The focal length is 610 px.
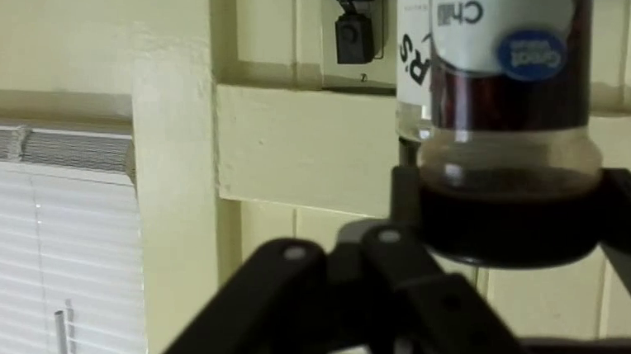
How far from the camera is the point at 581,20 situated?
142mm

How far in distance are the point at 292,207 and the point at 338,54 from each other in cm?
14.6

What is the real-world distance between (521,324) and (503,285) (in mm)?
33

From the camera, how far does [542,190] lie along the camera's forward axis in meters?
0.142

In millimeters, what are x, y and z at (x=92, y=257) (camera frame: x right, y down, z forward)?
(-262, 95, 776)

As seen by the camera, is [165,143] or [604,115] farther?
[165,143]

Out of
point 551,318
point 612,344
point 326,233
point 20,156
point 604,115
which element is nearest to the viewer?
point 612,344

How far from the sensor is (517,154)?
5.64 inches

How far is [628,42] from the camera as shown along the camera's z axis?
1.213 ft

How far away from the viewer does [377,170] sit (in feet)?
1.503

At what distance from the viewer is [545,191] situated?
0.467 feet

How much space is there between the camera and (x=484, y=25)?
142 millimetres

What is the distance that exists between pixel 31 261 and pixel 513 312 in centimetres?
62.9

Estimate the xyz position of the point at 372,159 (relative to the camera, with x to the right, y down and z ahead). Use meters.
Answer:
(0.044, -0.013, 0.457)

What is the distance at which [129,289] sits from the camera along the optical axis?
0.757 meters

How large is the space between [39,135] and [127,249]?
17.3 centimetres

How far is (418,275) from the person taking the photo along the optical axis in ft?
0.354

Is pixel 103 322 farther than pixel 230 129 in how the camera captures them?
Yes

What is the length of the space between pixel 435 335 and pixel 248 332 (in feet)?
0.095

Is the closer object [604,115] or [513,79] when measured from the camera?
[513,79]

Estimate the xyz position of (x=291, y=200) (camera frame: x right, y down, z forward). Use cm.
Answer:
(-1.8, 1.9, 50.0)

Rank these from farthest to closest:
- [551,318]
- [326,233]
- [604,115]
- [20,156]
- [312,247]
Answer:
1. [20,156]
2. [326,233]
3. [551,318]
4. [604,115]
5. [312,247]

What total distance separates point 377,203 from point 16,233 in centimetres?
56.3
